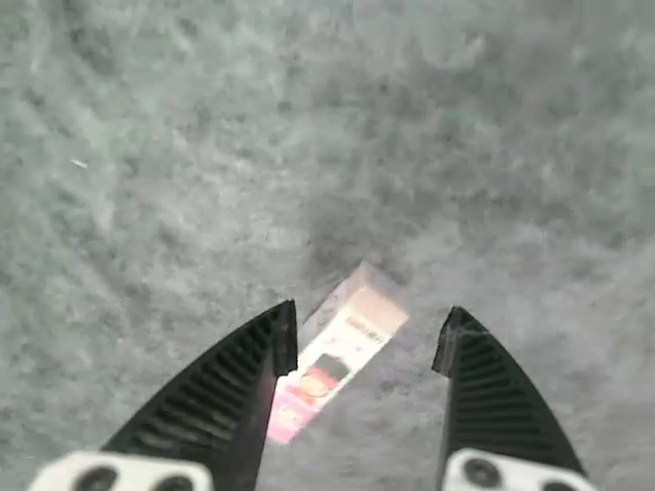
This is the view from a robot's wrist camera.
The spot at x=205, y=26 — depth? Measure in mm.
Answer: Maybe 107 mm.
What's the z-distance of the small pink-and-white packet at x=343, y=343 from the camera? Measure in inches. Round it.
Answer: I'd estimate 5 in.
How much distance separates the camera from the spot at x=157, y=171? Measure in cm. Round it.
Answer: It's about 12 cm away.
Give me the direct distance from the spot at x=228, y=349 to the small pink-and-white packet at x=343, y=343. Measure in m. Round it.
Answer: 0.03 m
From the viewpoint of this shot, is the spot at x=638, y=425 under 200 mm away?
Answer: Yes.
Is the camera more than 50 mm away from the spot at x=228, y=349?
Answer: Yes.
